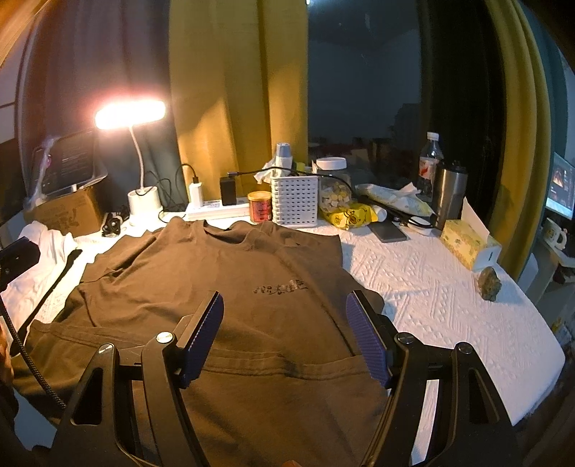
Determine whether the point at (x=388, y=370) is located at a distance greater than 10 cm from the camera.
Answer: No.
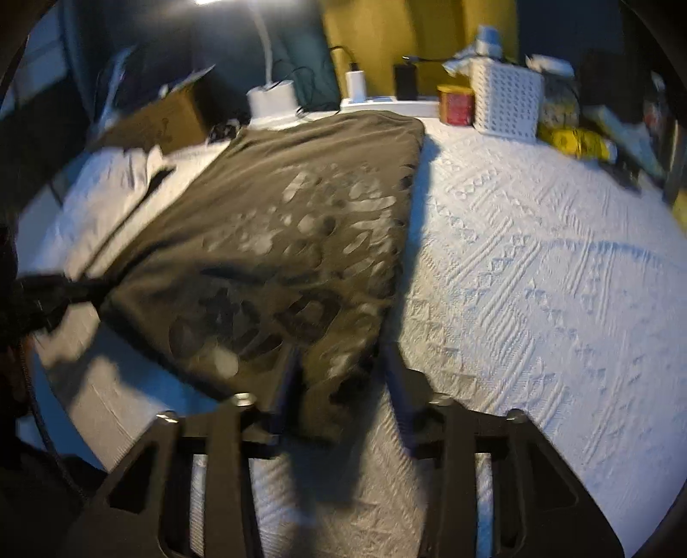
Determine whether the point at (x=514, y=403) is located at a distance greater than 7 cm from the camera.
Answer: Yes.
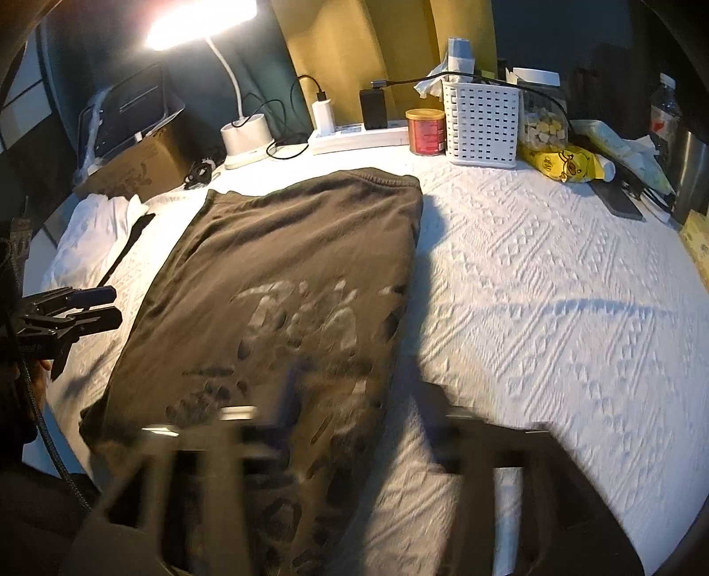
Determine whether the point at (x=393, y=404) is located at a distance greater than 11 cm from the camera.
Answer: Yes.
